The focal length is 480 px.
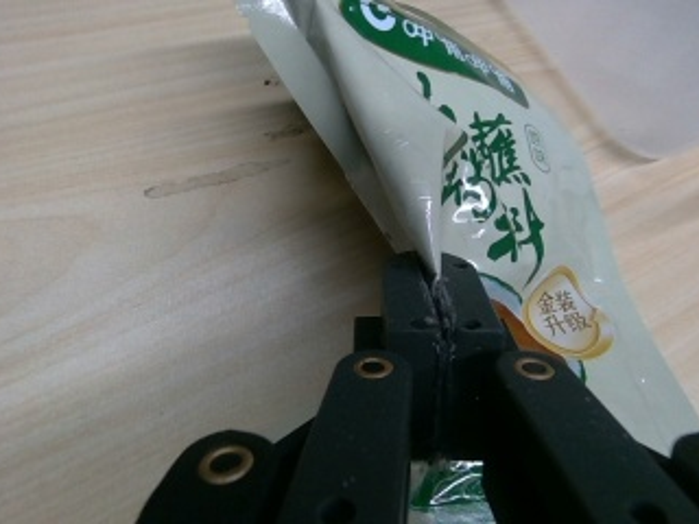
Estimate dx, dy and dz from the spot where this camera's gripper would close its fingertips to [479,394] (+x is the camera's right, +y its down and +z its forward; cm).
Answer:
(0.5, 1.5, -3.3)

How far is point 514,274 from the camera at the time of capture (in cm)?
13.6

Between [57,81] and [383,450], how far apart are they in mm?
177

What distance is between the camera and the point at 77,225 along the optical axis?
0.493 feet

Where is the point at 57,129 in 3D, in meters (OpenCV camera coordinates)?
(-0.096, -0.044, 0.163)

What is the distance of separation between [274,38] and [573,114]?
145 mm

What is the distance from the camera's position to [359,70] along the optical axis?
0.346 feet

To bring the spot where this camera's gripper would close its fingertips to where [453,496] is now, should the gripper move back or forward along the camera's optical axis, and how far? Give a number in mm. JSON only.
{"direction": "back", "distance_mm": 23}

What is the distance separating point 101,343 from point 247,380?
1.65 inches

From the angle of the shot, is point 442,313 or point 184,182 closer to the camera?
point 442,313

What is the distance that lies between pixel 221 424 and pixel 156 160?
89 millimetres

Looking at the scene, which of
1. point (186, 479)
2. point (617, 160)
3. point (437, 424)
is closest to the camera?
point (186, 479)

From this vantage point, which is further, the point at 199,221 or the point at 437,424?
the point at 199,221

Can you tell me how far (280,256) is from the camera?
0.509 ft

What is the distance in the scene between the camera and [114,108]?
0.17m

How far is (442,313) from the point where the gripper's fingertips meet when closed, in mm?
24

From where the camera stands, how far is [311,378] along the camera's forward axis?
14.1cm

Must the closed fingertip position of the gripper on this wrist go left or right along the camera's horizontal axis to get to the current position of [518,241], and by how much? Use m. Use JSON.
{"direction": "right", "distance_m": 0.032}

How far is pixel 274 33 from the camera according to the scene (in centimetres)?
11.3

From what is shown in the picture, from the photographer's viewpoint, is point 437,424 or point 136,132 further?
point 136,132

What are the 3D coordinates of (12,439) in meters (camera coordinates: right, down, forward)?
(-0.085, 0.045, 0.125)

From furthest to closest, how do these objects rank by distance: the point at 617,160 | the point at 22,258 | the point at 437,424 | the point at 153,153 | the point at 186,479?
1. the point at 617,160
2. the point at 153,153
3. the point at 22,258
4. the point at 437,424
5. the point at 186,479

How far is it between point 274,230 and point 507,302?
3.06 inches

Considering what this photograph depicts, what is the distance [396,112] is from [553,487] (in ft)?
0.27

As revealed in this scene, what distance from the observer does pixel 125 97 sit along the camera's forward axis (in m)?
0.17

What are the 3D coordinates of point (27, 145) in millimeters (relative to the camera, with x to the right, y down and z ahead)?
(-103, -38, 159)

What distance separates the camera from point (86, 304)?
14.1cm
